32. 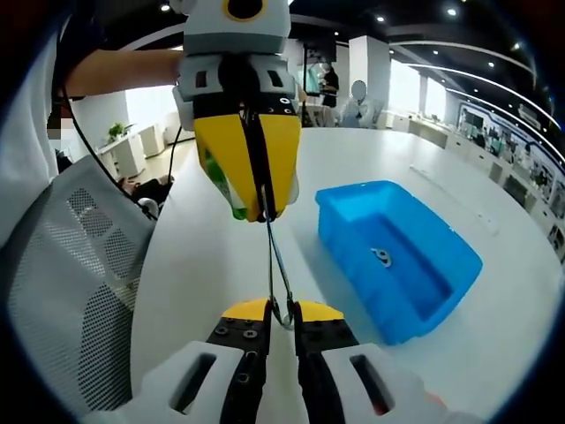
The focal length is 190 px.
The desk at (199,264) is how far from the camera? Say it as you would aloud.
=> seven inches
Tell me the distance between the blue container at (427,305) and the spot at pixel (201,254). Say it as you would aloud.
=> ten inches
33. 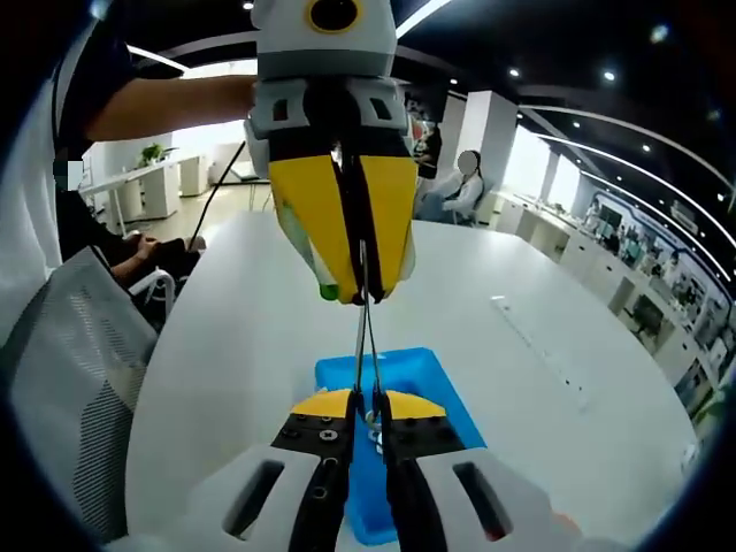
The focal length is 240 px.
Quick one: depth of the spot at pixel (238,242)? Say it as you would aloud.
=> nineteen inches
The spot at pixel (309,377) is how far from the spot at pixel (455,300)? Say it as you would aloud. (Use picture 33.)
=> twelve inches
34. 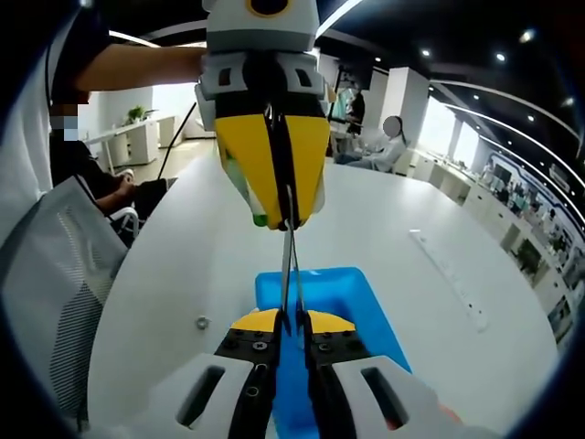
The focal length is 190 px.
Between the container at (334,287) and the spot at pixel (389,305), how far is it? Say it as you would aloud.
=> four inches
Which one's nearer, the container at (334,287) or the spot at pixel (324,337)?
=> the spot at pixel (324,337)
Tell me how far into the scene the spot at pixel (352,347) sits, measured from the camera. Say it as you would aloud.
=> three inches
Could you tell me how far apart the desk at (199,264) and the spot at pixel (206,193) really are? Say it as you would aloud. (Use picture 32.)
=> six inches
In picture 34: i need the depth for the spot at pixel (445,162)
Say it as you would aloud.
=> ninety-two inches
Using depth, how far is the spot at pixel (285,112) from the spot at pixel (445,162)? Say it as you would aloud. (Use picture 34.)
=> one hundred thirty-seven inches
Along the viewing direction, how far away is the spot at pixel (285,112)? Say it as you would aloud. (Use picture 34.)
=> three inches
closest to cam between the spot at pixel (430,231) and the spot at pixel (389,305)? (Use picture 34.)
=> the spot at pixel (389,305)
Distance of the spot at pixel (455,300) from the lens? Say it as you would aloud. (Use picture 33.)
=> seventeen inches
